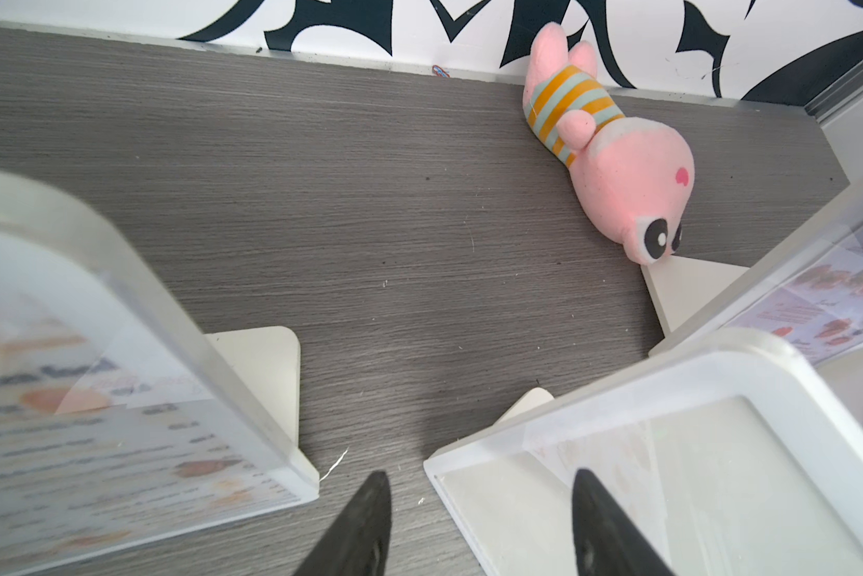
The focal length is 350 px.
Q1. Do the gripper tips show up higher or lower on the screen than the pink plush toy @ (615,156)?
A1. In the picture, the gripper tips appear lower than the pink plush toy @ (615,156).

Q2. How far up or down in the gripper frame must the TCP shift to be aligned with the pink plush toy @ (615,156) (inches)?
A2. It's 2.1 in up in the gripper's frame.

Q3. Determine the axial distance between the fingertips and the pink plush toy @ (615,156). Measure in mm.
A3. It's 230 mm.

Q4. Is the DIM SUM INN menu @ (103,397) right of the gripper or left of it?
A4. Looks like left.

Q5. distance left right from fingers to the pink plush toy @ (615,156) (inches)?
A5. It comes to 4.4 in right.

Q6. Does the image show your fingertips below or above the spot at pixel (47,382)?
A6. The fingertips appear below the spot at pixel (47,382) in the image.

